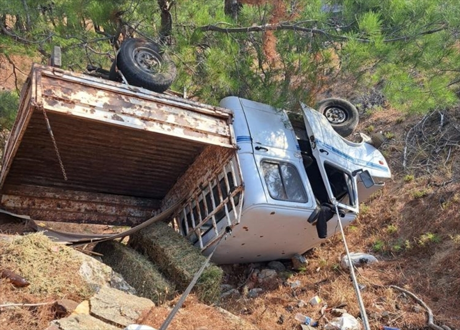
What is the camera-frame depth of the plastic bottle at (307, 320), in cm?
613.3
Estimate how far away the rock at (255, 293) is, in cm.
723.8
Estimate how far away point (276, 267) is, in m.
8.02
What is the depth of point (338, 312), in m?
6.32
